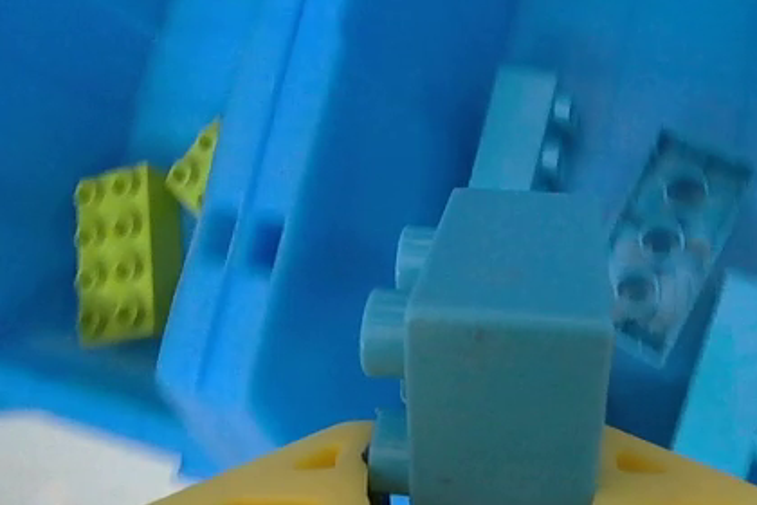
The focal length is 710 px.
If I want the fingers aimed exactly at the light blue lego located at (498,339), how do I shift them without going forward in cm? Leave out the unit. Positive means right and up. (+0.2, +3.2)
